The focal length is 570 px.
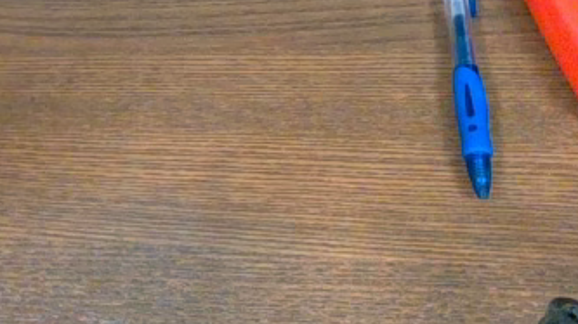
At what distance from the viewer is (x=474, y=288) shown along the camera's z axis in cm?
19.9

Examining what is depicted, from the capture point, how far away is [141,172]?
0.779 feet

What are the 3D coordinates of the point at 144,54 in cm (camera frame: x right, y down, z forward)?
(-7.0, -5.3, 27.0)

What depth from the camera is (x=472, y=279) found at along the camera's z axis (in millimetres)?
200

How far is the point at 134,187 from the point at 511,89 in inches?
6.37

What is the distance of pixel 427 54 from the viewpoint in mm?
249

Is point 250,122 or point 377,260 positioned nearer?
point 377,260

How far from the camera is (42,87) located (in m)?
0.268

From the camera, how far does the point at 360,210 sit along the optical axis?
0.217 metres

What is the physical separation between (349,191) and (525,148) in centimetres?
7.0

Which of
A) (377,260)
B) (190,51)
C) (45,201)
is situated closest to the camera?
(377,260)

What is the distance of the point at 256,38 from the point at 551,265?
157mm

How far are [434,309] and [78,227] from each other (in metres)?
0.141

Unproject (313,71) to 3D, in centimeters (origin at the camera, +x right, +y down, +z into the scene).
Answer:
(1.1, -4.1, 25.2)

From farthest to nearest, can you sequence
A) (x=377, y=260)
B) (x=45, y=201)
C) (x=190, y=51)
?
(x=190, y=51), (x=45, y=201), (x=377, y=260)

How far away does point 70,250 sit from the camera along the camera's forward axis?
224mm

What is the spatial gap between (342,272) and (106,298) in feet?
0.291

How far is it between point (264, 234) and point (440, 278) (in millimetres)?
65

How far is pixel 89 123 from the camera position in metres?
0.253

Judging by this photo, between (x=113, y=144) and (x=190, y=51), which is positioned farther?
(x=190, y=51)

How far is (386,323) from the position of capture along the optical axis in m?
0.197

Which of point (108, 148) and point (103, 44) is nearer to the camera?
point (108, 148)

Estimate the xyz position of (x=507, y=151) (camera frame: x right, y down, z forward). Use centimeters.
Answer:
(8.5, -0.4, 22.2)
